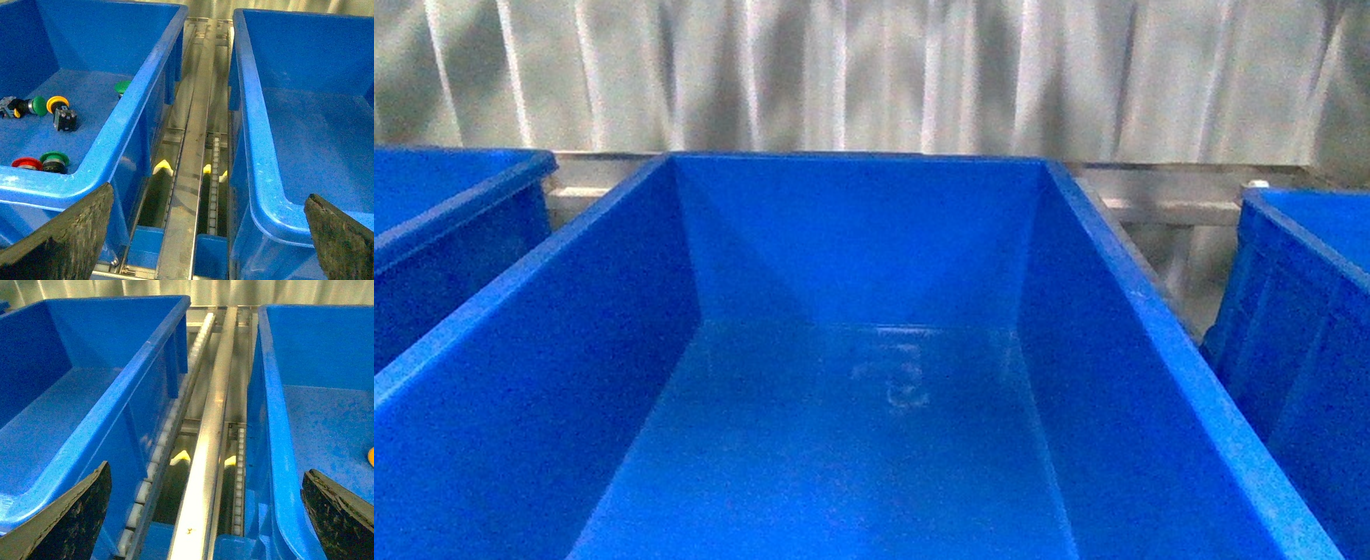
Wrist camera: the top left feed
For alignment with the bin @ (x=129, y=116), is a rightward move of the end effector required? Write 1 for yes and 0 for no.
0
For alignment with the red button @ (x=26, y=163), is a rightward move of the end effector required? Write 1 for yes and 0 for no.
0
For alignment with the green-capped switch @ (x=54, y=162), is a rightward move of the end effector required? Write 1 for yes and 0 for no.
0
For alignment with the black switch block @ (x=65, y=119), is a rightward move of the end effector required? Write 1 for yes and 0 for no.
0
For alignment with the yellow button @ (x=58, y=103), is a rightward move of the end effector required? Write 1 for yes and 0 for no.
0
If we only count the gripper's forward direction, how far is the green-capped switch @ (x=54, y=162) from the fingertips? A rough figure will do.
20 cm.
